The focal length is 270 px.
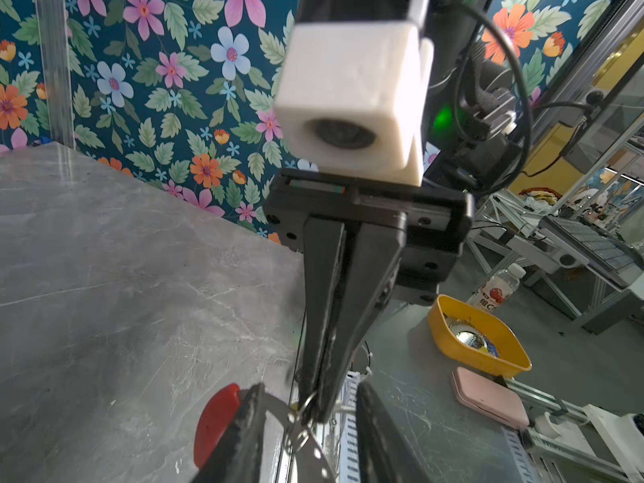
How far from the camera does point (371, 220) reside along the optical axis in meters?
0.13

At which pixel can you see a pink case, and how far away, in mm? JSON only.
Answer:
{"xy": [489, 401], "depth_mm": 578}

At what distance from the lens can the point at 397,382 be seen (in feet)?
1.81

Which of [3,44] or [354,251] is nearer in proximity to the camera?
[354,251]

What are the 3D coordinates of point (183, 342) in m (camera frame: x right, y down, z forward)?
(-0.225, 0.153, 0.428)

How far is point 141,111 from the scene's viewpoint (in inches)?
25.64

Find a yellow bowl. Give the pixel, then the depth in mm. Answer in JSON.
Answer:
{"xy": [481, 334], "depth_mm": 767}

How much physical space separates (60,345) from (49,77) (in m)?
0.61

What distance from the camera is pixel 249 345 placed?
1.555ft

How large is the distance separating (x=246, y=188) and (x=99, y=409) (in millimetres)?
530

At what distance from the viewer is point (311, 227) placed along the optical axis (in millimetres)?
133

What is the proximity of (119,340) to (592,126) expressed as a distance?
79.3 cm

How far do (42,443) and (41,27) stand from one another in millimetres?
745

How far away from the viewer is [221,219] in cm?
69.6

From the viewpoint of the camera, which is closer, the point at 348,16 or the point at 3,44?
the point at 348,16

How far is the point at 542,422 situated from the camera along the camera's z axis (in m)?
0.64

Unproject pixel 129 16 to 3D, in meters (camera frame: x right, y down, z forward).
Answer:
(-0.404, -0.442, 0.556)

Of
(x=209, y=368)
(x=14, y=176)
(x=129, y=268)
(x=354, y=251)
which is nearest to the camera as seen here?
(x=354, y=251)

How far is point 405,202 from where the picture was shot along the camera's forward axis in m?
0.14
